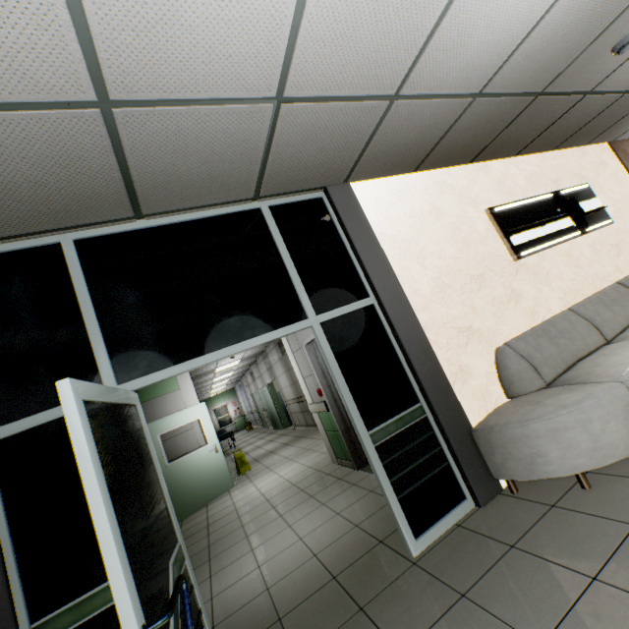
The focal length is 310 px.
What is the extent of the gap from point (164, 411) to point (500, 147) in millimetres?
8158

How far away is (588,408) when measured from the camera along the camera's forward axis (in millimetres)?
2355

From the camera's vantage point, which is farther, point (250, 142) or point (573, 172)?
point (573, 172)

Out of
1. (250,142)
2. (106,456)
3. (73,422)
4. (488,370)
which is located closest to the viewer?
(73,422)

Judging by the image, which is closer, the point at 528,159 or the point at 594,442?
the point at 594,442

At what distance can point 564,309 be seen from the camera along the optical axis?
12.8ft

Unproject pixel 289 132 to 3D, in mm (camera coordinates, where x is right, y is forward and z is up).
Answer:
(-187, 2350, 1362)

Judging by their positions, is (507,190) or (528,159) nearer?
(507,190)

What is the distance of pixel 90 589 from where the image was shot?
1.84m

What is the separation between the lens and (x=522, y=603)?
172 centimetres

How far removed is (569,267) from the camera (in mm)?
4195

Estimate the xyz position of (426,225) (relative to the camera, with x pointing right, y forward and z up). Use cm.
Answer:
(127, 358, 101)

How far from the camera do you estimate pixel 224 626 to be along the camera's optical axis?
261 cm

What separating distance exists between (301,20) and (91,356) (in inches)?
95.9

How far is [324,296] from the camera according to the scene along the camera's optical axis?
295 centimetres

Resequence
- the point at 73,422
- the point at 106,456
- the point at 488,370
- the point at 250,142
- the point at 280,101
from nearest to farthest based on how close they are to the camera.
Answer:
the point at 73,422 < the point at 106,456 < the point at 280,101 < the point at 250,142 < the point at 488,370

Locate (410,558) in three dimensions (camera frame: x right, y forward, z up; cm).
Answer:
(75, 245, -190)

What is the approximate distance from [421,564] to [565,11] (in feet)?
14.0

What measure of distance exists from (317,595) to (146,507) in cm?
170

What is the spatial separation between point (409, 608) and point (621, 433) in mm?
1942

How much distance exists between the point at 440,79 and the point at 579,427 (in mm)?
2864

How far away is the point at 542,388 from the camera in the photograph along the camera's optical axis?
9.72 feet

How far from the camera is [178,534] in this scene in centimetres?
203
